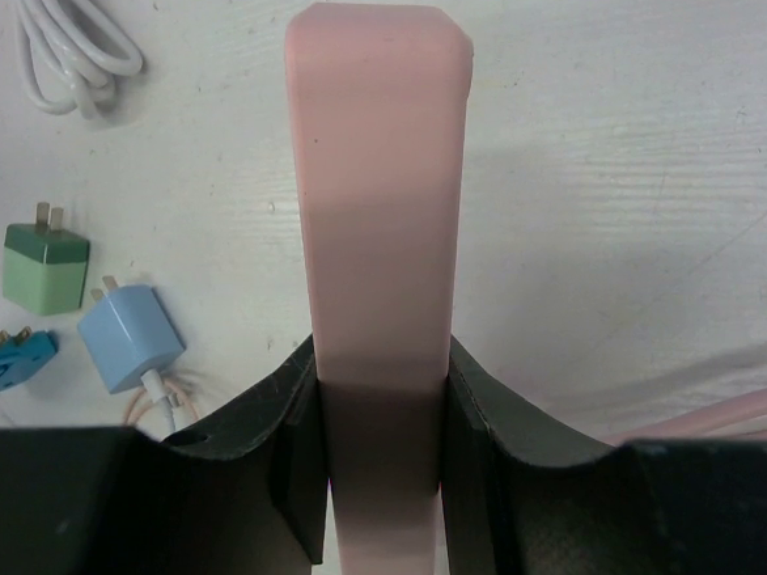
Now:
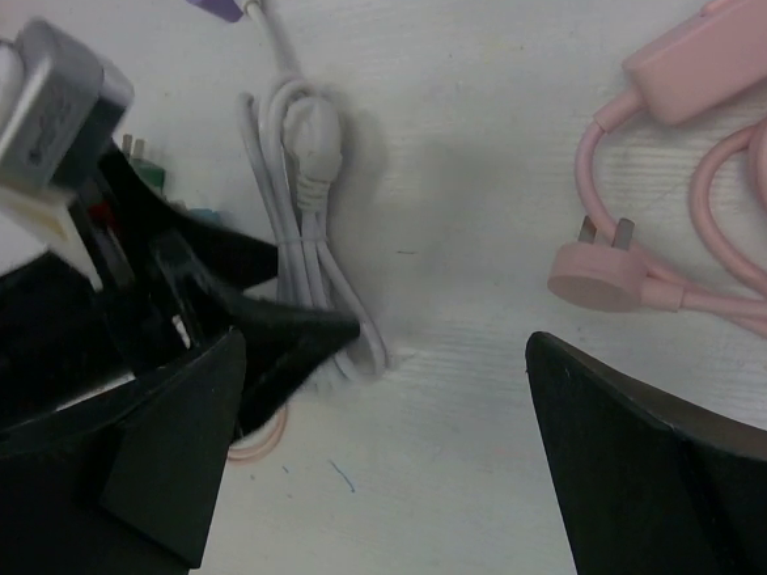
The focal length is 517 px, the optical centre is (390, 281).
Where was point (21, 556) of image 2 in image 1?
on the gripper
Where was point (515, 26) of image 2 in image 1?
[504, 59]
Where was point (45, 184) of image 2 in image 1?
moved
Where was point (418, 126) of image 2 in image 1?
hidden
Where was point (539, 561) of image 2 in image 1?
out of view
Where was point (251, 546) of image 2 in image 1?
out of view
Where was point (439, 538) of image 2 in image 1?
out of view
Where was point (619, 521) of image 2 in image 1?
on the gripper
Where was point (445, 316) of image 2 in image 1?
hidden
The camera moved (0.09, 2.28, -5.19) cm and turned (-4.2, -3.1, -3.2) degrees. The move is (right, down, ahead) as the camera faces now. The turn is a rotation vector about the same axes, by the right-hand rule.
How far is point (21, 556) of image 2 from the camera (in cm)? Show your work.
Same point in image 1: it moves with the camera, so can't triangulate
Depth ≈ 6.4 cm
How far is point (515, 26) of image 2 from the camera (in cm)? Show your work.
Same point in image 1: (504, 59)
Lens distortion: small
Without the rotation = (504, 59) rotated by (4.2, 3.1, 3.2) degrees = (552, 17)
Parallax in x = 552 − 515 = 37 px
Pixels from centre = 552 − 390 = 162 px
Depth = (focal length × move right − pixels from centre × move ahead) ÷ parallax = (517 × 0.09 − 162 × (-5.19)) ÷ 37 = (46.53 − (-840.78)) ÷ 37 = 887.31 ÷ 37 = 24.0 cm
